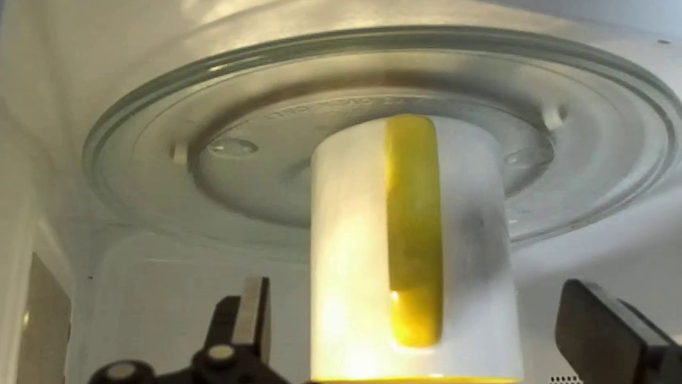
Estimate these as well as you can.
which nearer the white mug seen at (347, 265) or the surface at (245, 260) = white mug seen at (347, 265)
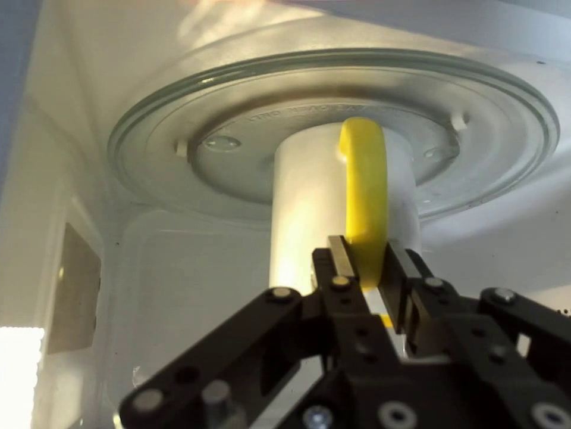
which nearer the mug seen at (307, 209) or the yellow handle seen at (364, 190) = yellow handle
